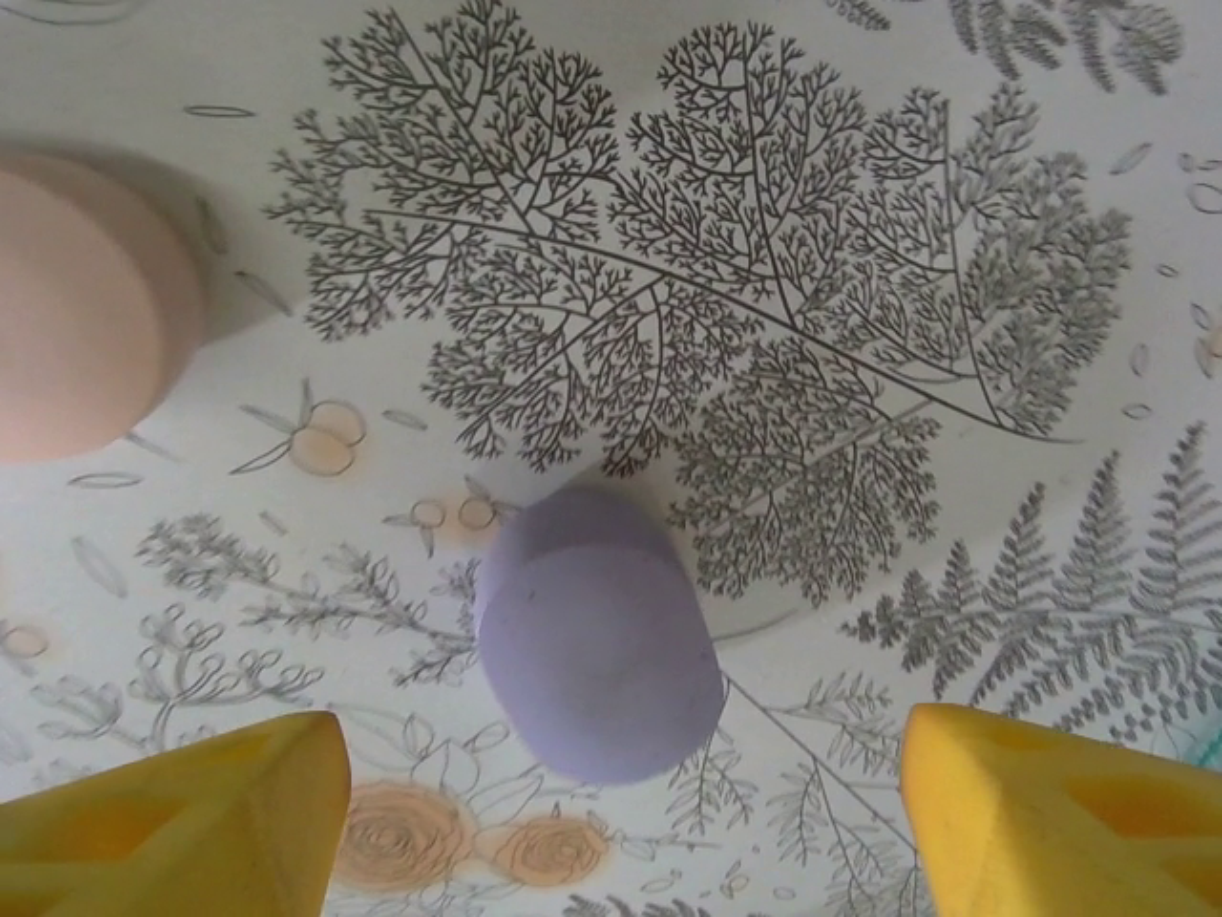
Q: Depth to the lilac charging case, please.
[A] 217 millimeters [B] 366 millimeters [C] 128 millimeters
A: C
Q: In the real world, how wide is the lilac charging case?
[A] 9 millimeters [B] 39 millimeters [C] 81 millimeters [D] 19 millimeters
A: B
Q: The lilac charging case, length end to end?
[A] 57 millimeters [B] 27 millimeters
A: A
